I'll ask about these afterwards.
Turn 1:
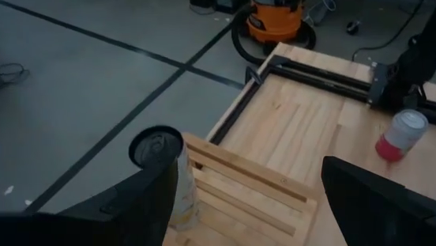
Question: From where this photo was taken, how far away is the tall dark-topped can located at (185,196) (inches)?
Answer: About 11.5 inches

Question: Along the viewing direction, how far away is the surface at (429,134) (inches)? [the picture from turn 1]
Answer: About 24.8 inches

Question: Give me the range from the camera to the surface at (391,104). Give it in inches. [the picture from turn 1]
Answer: About 26.7 inches

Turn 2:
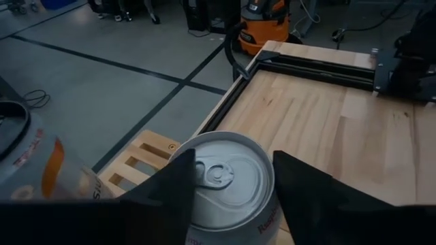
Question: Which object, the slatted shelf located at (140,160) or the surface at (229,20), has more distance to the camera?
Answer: The surface at (229,20)

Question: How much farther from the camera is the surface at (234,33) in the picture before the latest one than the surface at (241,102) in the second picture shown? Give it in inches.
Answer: 69.1 inches

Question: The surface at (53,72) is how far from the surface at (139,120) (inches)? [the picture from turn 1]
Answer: About 43.2 inches

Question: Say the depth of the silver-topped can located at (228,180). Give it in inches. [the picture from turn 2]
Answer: About 3.9 inches

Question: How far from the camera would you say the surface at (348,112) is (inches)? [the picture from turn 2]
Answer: About 20.1 inches

